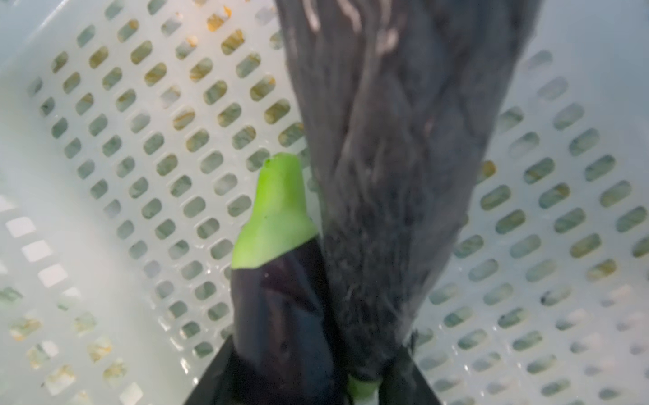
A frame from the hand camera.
As far as I can tell, the eggplant @ [280, 302] is 7.3 cm from the camera.
Between the point at [291, 336] and the point at [60, 230], the object deeper in the scene is the point at [60, 230].
The point at [580, 305] sits 11.8 cm from the camera.
In the real scene, the point at [580, 305] and the eggplant @ [280, 302] are separated by 11.1 cm, point to point.
From the lens, the point at [148, 215] is about 11.7 cm away.
From the viewpoint of this photo, the point at [581, 275] is 11.6 cm away.
